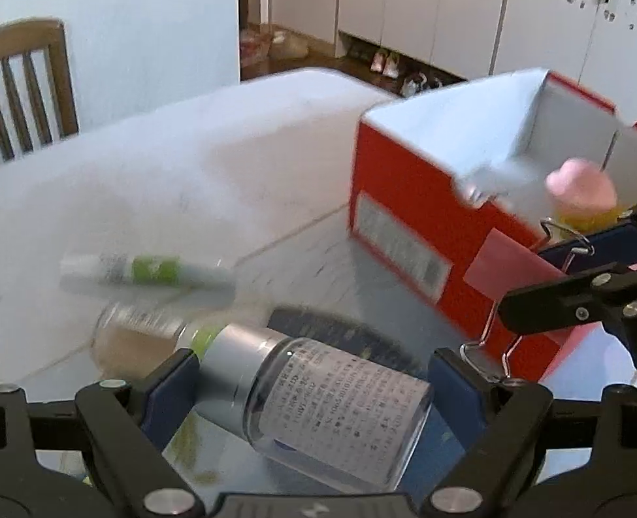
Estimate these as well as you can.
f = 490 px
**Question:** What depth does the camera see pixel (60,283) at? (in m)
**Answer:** 0.358 meters

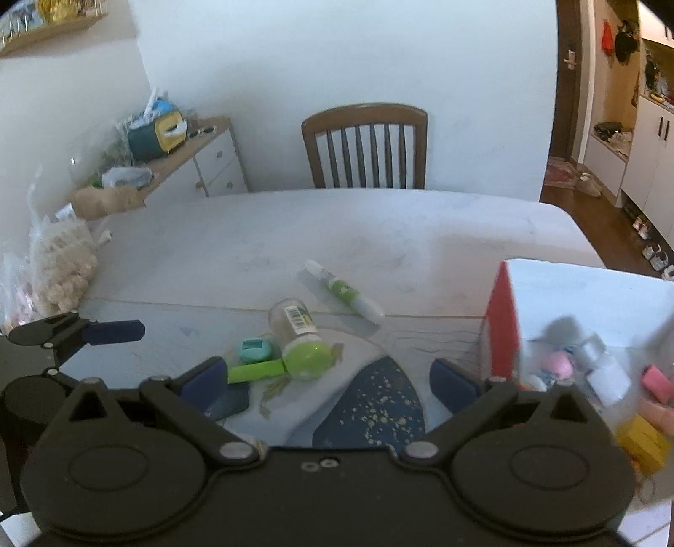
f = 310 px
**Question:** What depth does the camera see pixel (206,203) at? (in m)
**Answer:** 0.633 meters

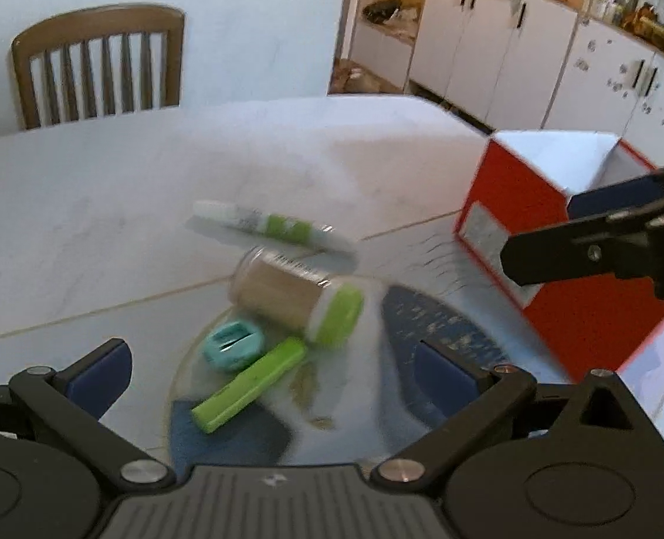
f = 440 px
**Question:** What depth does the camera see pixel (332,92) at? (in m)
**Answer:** 2.666 meters

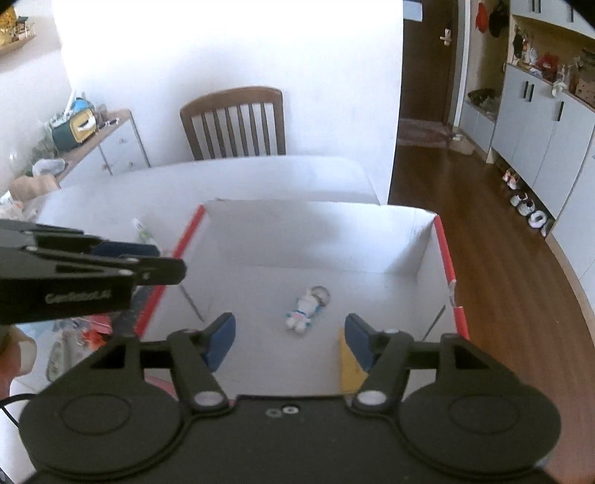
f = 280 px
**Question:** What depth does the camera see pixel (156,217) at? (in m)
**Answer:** 0.498 meters

